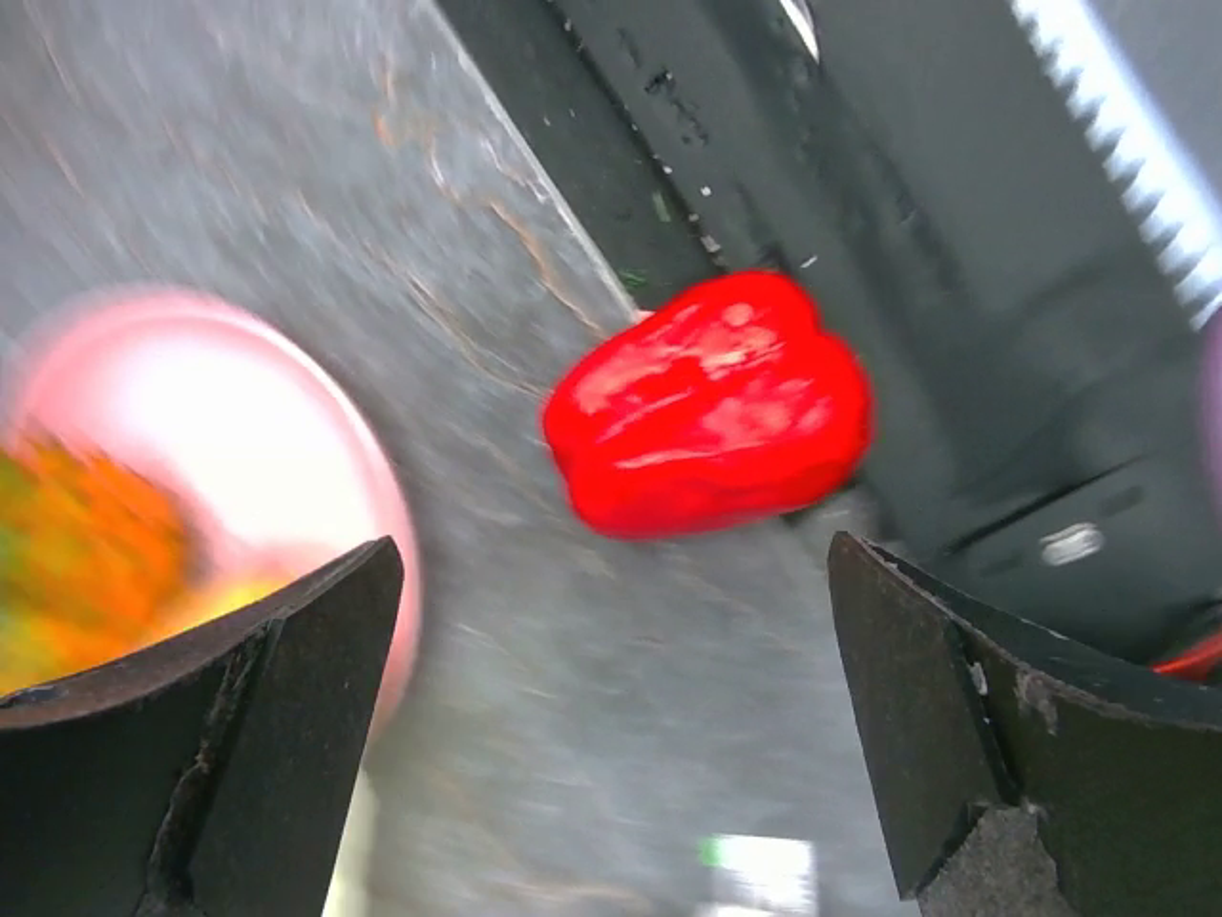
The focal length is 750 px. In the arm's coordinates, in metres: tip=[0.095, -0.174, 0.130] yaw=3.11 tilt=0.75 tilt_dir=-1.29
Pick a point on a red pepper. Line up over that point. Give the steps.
Red pepper: pixel (718, 415)
Going straight down, the gripper lands at: (674, 492)
Error right in the picture: about 0.011 m
Error up in the picture: about 0.021 m
Picture right, in the arm's axes = (cos(yaw), sin(yaw)) = (cos(3.11), sin(3.11)) = (-1.000, 0.032)
Picture up, in the arm's axes = (-sin(yaw), cos(yaw)) = (-0.032, -1.000)
Move = error right * picture right + error up * picture up = 0.011 * (-1.000, 0.032) + 0.021 * (-0.032, -1.000) = (-0.012, -0.021) m
Goal = tip + move = (0.095, -0.174) + (-0.012, -0.021) = (0.083, -0.195) m
Length of the move = sqrt((-0.012)^2 + (-0.021)^2) = 0.024 m
Lined up before the move (within 0.02 m)? 0.024 >= 0.02, so no
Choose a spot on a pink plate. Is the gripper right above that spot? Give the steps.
Pink plate: pixel (172, 381)
Going straight down, the gripper lands at: (674, 492)
Error right in the picture: about -0.222 m
Error up in the picture: about 0.024 m
Picture right, in the arm's axes = (cos(yaw), sin(yaw)) = (cos(3.11), sin(3.11)) = (-1.000, 0.032)
Picture up, in the arm's axes = (-sin(yaw), cos(yaw)) = (-0.032, -1.000)
Move = error right * picture right + error up * picture up = -0.222 * (-1.000, 0.032) + 0.024 * (-0.032, -1.000) = (0.221, -0.031) m
Goal = tip + move = (0.095, -0.174) + (0.221, -0.031) = (0.316, -0.205) m
Length of the move = sqrt(0.221^2 + (-0.031)^2) = 0.223 m
Lined up (within 0.02 m)? 0.223 >= 0.02, so no
